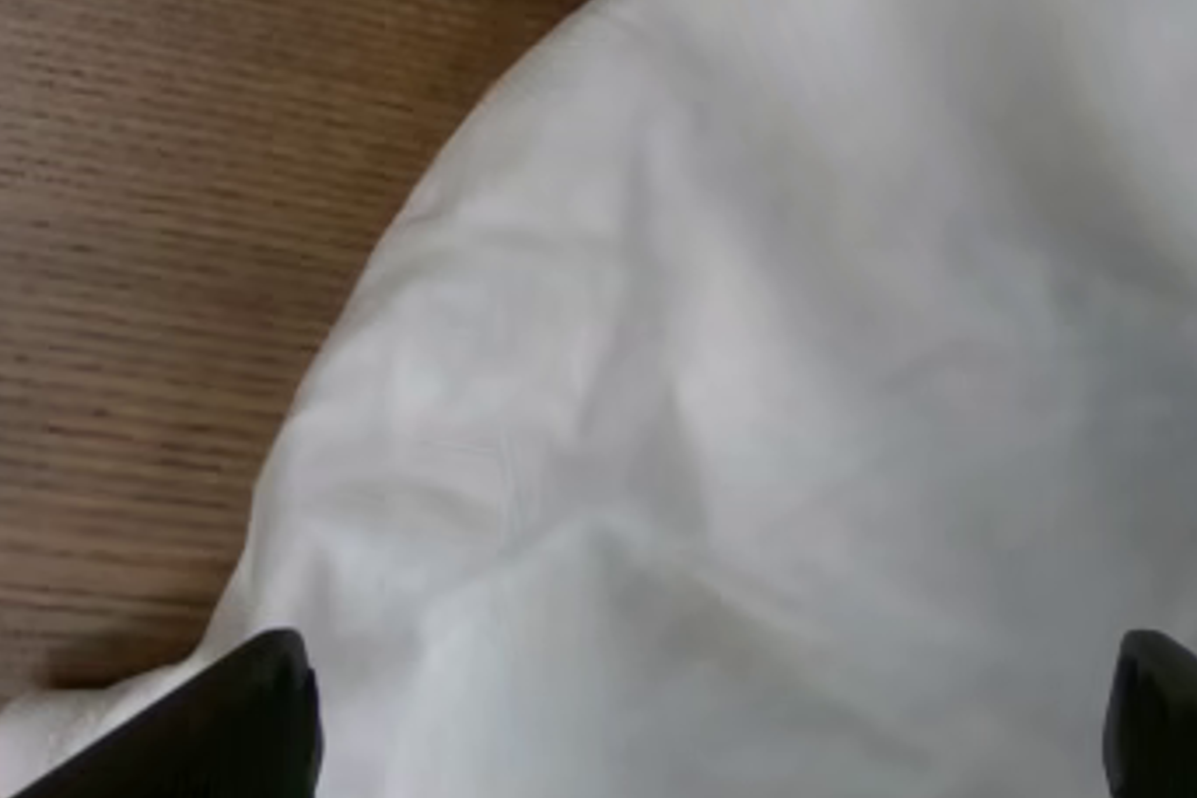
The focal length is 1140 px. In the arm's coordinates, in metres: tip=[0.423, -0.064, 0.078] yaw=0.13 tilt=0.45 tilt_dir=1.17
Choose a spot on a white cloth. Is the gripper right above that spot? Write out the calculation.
White cloth: pixel (925, 337)
Spot straight below the gripper: (587, 463)
Error right in the picture ≈ 0.059 m
Error up in the picture ≈ 0.018 m
Picture right, in the arm's axes = (cos(yaw), sin(yaw)) = (cos(0.13), sin(0.13)) = (0.992, 0.130)
Picture up, in the arm's axes = (-sin(yaw), cos(yaw)) = (-0.130, 0.992)
Move = error right * picture right + error up * picture up = 0.059 * (0.992, 0.130) + 0.018 * (-0.130, 0.992) = (0.056, 0.026) m
Target = tip + move = (0.423, -0.064) + (0.056, 0.026) = (0.479, -0.038) m
Length of the move = sqrt(0.056^2 + 0.026^2) = 0.062 m
Lined up (within 0.02 m)? 0.062 >= 0.02, so no
